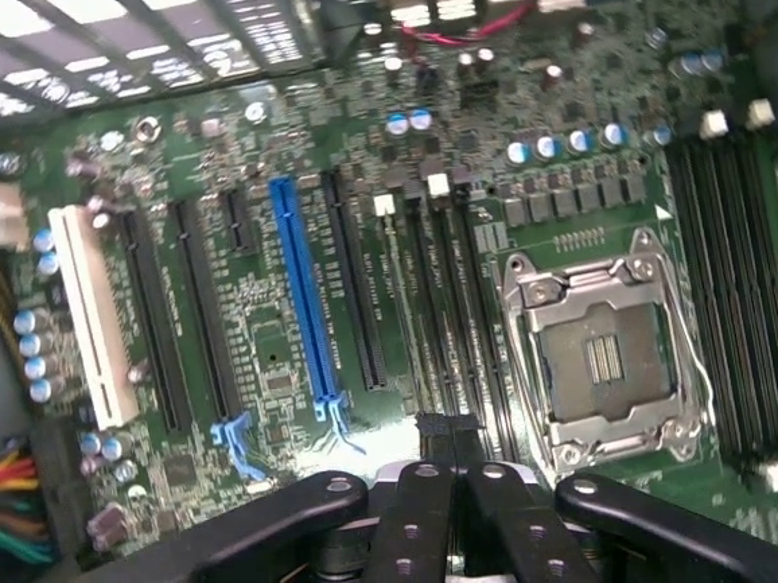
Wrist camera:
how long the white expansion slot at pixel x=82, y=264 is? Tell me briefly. I'd put the white expansion slot at pixel x=82, y=264 at 3.4 in.
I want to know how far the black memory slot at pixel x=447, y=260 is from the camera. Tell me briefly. Close to 8.6 in.
